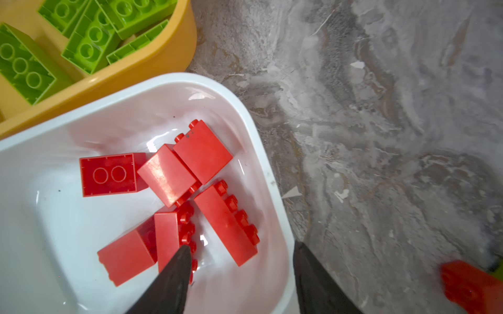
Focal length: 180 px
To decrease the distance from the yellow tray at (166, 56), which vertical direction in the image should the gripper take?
up
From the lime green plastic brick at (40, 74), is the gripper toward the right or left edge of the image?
right
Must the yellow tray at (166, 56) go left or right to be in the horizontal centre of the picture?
right
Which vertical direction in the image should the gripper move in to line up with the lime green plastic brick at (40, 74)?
up
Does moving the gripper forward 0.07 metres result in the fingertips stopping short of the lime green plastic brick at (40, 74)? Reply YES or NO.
YES
